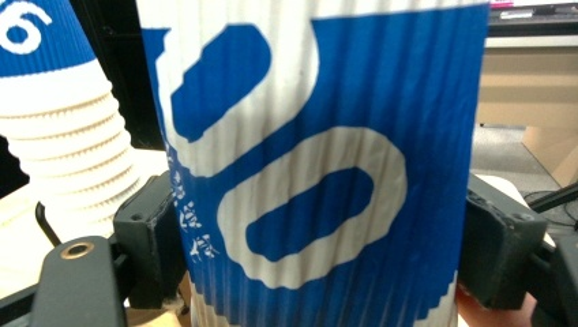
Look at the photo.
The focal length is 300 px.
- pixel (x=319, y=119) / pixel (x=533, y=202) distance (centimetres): 152.5
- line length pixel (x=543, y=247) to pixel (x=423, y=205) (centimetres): 3.6
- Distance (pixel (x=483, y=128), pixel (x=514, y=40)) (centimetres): 102.9
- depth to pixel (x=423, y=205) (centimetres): 5.2
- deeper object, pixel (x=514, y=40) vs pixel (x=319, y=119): pixel (x=514, y=40)
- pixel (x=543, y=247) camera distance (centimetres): 6.5
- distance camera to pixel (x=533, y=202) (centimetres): 118.9
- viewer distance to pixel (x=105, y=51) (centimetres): 128.9
